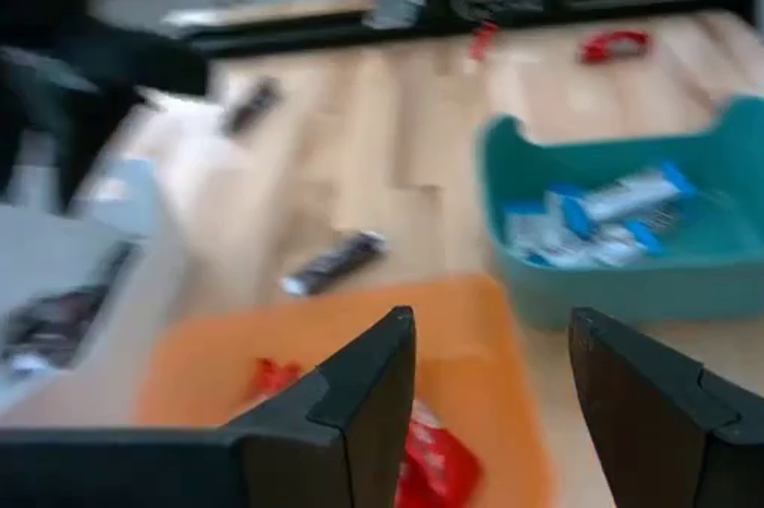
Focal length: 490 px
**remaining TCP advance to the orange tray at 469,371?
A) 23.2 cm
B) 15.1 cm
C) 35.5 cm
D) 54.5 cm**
B

